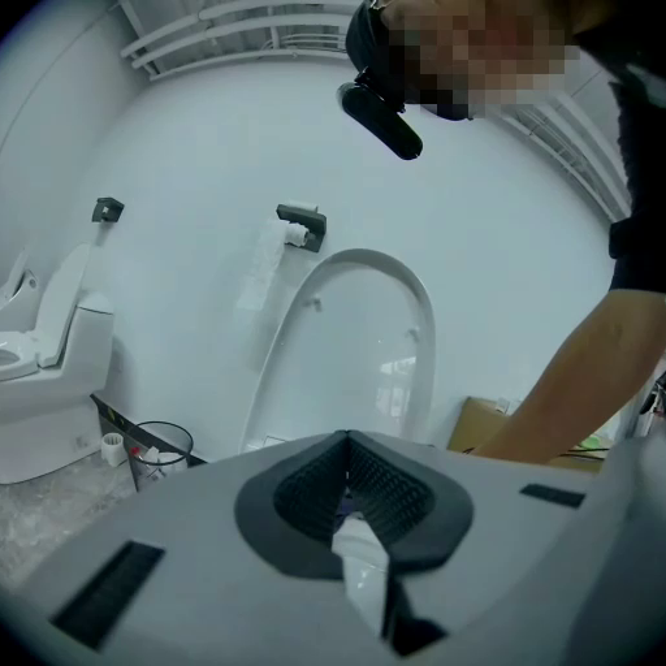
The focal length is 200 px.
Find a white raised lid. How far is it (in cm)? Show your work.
Position in the image: (363, 332)
Opposite edges: (269, 349), (435, 349)
Size in the image = 435 - 269 = 166 px
True size: about 38.2 cm
Depth = focal length * true size / size in the image = 200 * 38.2 / 166 = 46.0 cm
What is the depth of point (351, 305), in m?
0.46
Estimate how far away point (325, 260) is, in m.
0.43
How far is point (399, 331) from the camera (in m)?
0.47
